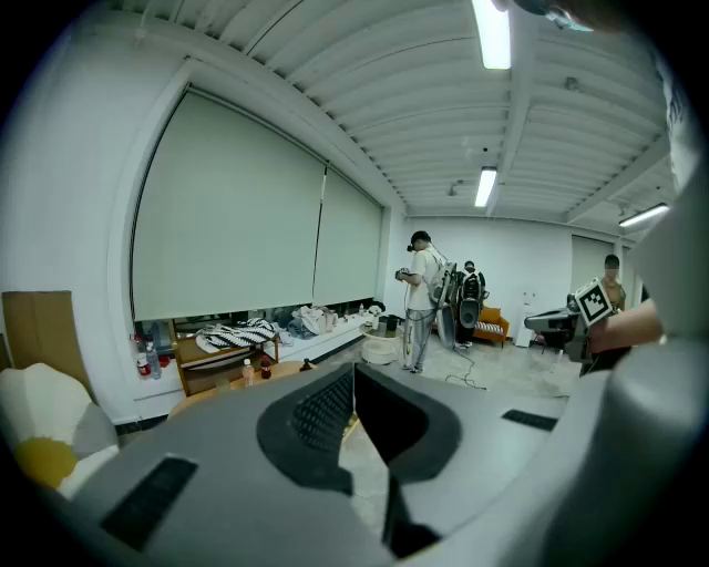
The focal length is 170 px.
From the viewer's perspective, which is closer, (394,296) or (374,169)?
(374,169)

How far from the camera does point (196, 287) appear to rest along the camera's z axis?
100.1 centimetres

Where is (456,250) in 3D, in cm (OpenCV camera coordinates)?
(242.0, -76.4, 347.2)

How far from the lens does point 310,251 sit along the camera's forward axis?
1.929 m

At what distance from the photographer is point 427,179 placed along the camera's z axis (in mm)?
2509

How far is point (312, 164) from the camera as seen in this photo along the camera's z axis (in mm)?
1722

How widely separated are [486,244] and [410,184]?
7.074 ft

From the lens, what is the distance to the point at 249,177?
1.196m

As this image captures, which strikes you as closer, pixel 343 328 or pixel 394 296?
pixel 343 328

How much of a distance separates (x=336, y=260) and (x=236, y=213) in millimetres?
1400

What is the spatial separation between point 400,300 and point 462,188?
291.8 centimetres

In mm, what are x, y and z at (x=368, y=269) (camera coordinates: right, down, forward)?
(303, -266, 3121)

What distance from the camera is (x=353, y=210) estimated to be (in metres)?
2.526

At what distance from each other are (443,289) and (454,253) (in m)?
2.668

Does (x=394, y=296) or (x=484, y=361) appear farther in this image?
(x=394, y=296)

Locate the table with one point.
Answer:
(212, 394)

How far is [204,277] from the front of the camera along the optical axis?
104.5 cm

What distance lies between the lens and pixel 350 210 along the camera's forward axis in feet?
8.051
